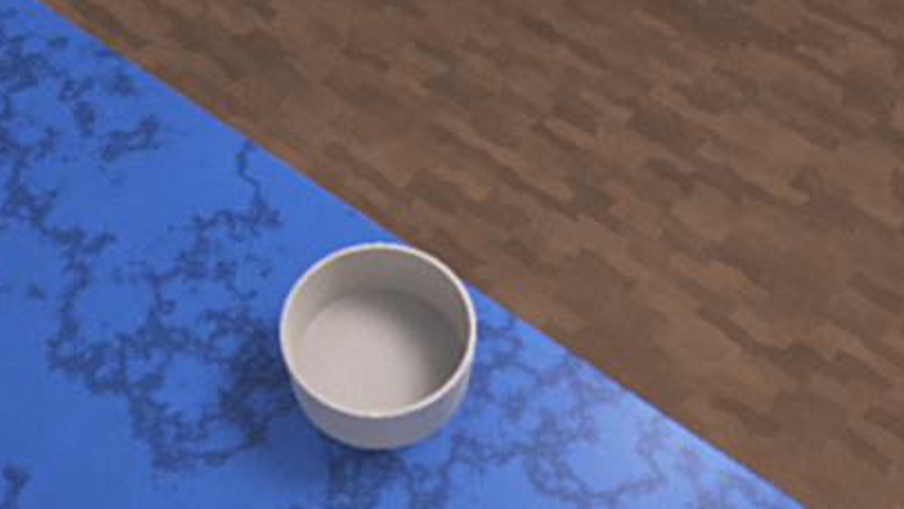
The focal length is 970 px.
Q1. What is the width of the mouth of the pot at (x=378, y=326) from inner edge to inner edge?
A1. about 9.6 cm

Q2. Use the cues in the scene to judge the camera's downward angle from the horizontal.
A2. about 58 deg

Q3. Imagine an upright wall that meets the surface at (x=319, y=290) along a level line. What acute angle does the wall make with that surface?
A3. about 1 deg

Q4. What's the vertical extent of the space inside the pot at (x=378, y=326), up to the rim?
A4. about 4.3 cm

